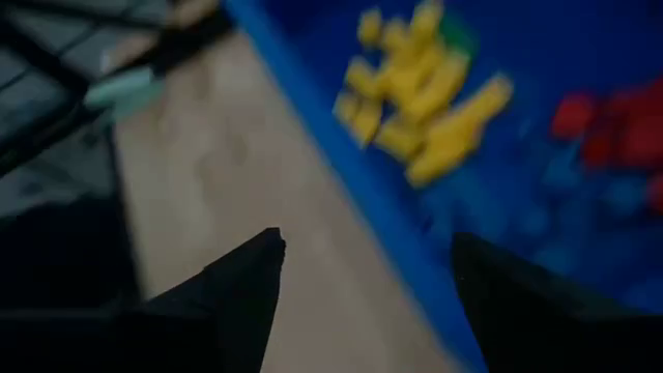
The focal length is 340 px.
Estimate how far the point at (409, 321) lies from the point at (349, 349) in the physical scene. 2.7 in
If I'm looking through this camera, how far away is the point at (425, 63)? 17.9 in
Compared to the point at (409, 321), how much farther from the lens is the point at (7, 106)? 10.6 in
Taking depth into account, what's the distance between the point at (425, 63) and the point at (112, 208)? 20.2 in
Depth comparison between the point at (143, 21) and the point at (635, 188): which is farther? the point at (143, 21)
What distance separates the point at (112, 208) from the camera? 20.5 in
